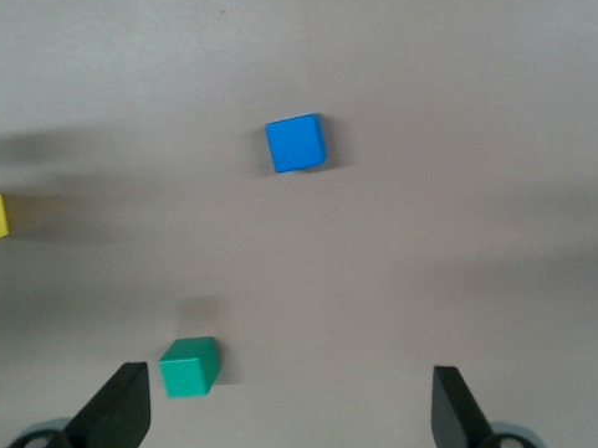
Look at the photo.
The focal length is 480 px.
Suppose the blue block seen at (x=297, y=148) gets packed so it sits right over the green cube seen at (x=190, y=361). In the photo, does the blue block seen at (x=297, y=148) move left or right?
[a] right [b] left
b
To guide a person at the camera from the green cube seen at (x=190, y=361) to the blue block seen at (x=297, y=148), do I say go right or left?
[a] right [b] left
a
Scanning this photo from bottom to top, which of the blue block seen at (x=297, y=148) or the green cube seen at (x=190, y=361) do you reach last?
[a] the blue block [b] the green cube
a
